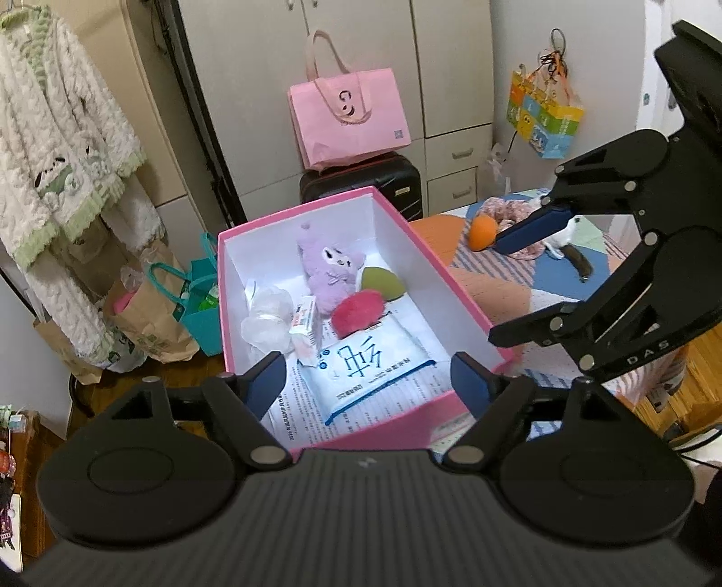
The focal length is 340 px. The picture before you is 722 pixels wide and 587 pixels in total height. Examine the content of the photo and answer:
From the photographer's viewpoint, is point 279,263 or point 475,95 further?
point 475,95

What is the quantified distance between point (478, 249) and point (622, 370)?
1.194 ft

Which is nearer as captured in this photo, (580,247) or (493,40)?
(580,247)

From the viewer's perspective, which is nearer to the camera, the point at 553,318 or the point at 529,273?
the point at 553,318

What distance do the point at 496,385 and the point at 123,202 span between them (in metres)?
1.135

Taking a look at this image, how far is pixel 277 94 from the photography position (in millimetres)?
851

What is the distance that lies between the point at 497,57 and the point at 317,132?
30.93 inches

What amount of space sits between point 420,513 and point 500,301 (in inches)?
14.94

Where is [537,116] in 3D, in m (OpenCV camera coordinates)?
(0.525, -0.491, 0.840)

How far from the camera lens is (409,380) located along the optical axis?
328 millimetres

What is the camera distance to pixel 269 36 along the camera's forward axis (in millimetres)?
730

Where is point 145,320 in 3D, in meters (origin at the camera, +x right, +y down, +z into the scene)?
(-0.652, 0.125, 0.839)

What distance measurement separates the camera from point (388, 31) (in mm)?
838

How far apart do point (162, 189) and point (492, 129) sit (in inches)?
51.07

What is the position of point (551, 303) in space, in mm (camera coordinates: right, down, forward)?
(233, 31, 374)

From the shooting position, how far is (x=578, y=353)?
12.2 centimetres

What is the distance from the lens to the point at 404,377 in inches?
12.64

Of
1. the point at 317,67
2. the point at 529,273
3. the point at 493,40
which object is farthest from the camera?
the point at 493,40

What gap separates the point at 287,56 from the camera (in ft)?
2.586

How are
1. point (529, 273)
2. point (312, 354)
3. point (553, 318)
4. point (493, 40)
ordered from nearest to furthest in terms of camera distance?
1. point (553, 318)
2. point (312, 354)
3. point (529, 273)
4. point (493, 40)

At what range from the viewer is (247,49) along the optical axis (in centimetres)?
73.3

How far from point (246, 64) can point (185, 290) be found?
28.16 inches

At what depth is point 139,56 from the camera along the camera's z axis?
677 millimetres
